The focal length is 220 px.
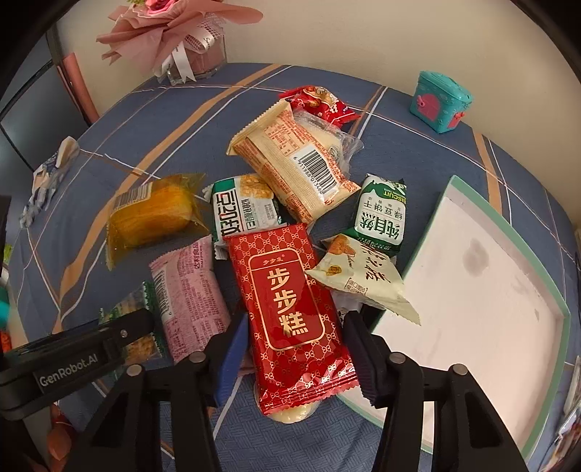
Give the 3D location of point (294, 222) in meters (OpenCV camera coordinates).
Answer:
(0.000, -0.026, 0.176)

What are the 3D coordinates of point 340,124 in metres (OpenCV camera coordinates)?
(0.053, -0.151, 0.221)

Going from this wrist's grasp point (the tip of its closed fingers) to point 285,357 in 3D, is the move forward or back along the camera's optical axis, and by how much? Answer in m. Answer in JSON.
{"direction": "back", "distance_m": 0.021}

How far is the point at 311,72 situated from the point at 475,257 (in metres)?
0.419

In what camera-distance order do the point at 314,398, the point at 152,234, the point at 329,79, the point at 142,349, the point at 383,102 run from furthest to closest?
1. the point at 329,79
2. the point at 383,102
3. the point at 152,234
4. the point at 142,349
5. the point at 314,398

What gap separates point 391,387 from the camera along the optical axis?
0.064m

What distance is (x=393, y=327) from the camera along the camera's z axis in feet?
0.491

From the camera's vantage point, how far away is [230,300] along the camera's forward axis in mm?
160

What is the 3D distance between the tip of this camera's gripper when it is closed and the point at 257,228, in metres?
0.068

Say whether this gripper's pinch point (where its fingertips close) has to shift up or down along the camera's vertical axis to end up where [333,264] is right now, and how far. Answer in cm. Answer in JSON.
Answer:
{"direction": "up", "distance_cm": 3.2}

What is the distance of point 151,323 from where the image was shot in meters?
0.123

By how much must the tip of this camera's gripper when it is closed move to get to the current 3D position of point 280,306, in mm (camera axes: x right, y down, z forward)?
(-9, -8, -8)

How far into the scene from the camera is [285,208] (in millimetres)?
173

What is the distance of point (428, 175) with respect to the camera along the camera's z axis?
0.692ft

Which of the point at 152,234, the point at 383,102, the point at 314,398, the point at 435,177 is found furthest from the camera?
the point at 383,102

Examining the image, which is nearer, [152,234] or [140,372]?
[140,372]

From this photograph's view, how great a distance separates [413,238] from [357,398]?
0.141m

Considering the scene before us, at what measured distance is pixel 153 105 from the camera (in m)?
0.301

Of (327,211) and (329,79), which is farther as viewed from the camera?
(329,79)

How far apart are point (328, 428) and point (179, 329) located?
122 mm

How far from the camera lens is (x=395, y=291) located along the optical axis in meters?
0.114

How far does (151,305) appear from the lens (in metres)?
0.135

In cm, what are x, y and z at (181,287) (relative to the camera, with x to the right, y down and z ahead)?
(-7.3, 2.1, 13.0)

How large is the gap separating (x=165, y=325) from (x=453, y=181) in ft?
0.935

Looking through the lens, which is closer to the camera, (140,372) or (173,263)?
(140,372)

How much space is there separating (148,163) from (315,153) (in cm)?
22.1

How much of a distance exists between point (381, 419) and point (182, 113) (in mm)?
450
